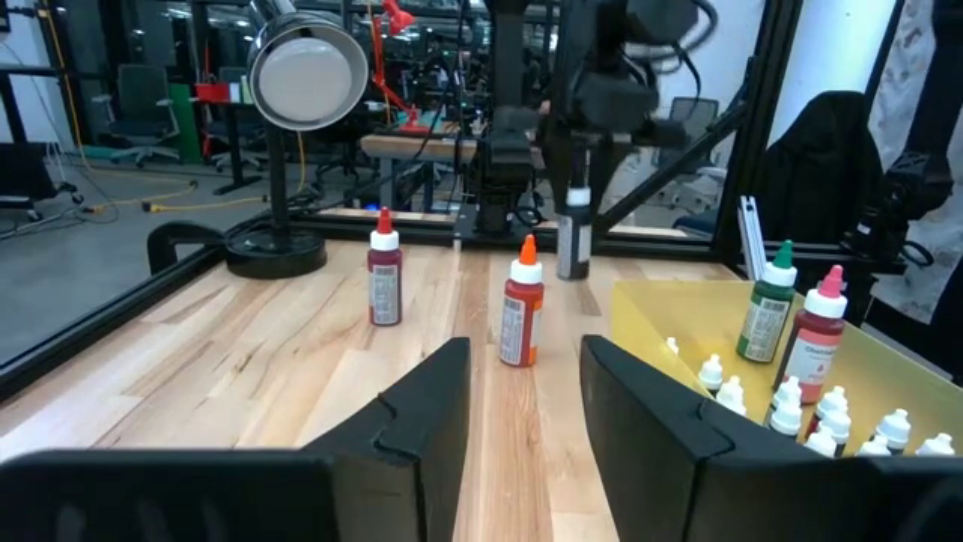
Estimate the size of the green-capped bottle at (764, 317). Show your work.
Real size ≈ 12.1 cm
Edges: (751, 360), (789, 241)
Size in pixels = √((789 − 751)² + (360 − 241)²) = 125 px
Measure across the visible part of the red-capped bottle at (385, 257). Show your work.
Real size ≈ 12.0 cm
Edges: (385, 208), (385, 325)
Size in pixels = 325 − 208 = 117 px
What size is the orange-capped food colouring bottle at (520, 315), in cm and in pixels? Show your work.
Real size ≈ 12.0 cm
Edges: (515, 366), (530, 235)
Size in pixels = √((530 − 515)² + (366 − 235)²) = 132 px
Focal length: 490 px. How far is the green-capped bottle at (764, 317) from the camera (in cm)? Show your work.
Distance from the camera = focal length × real size ÷ size in pixels = 490 × 12.1 ÷ 125 = 47.4 cm
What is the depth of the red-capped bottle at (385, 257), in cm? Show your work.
Distance from the camera = focal length × real size ÷ size in pixels = 490 × 12.0 ÷ 117 = 50.3 cm
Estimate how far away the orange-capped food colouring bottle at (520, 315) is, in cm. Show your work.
Distance from the camera = focal length × real size ÷ size in pixels = 490 × 12.0 ÷ 132 = 44.5 cm
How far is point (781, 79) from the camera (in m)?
0.707
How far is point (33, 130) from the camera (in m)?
3.358
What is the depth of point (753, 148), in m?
0.735
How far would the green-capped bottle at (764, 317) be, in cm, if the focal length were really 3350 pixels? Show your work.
Distance from the camera = focal length × real size ÷ size in pixels = 3350 × 12.1 ÷ 125 = 324.3 cm
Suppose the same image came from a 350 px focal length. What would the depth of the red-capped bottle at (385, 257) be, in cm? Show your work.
Distance from the camera = focal length × real size ÷ size in pixels = 350 × 12.0 ÷ 117 = 35.9 cm
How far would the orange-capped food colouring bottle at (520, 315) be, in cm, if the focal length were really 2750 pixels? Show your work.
Distance from the camera = focal length × real size ÷ size in pixels = 2750 × 12.0 ÷ 132 = 250.0 cm
